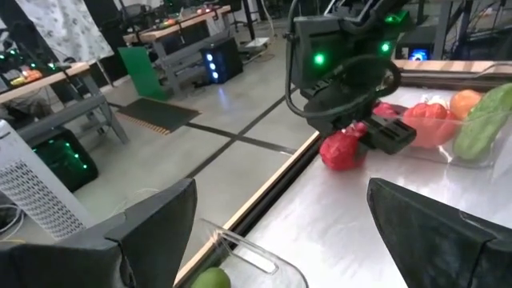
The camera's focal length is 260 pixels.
With respect to the fingers, the red pepper at (427, 117) is located on the right.
The cucumber at (484, 122) lies roughly 428 mm from the fingertips.
Measured along the approach axis, the fingertips are short of the red pepper at (427, 117) by 318 mm.
